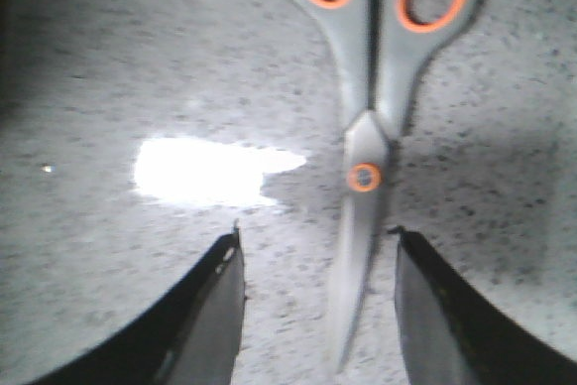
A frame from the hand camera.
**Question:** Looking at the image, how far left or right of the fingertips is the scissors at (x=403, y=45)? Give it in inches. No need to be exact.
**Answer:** 1 inch right

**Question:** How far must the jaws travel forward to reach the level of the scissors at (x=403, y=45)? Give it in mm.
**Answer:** Approximately 74 millimeters

